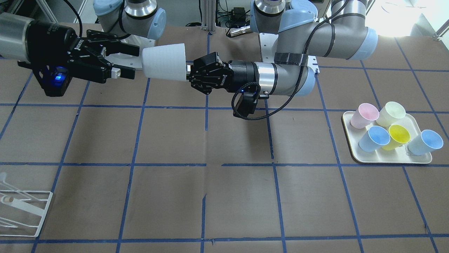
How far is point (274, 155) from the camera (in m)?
0.879
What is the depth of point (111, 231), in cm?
73.4
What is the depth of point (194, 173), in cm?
83.3
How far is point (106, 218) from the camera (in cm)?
74.9
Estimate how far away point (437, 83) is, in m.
1.090
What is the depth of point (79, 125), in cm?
90.3
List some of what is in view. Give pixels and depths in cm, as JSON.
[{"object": "white wire cup rack", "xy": [22, 213], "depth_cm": 74.4}]
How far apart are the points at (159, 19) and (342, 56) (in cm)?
65.5
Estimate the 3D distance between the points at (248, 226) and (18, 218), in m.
0.700
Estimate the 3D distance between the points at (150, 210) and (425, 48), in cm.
145.4
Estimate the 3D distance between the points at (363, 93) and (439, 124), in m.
0.308
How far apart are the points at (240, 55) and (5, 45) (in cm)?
85.1
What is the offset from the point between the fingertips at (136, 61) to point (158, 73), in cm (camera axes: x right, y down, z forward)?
4.4, 2.4, 0.0
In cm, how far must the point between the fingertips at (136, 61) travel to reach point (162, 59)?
5.8
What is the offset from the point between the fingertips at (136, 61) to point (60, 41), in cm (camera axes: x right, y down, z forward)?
-10.0, -1.3, -7.6
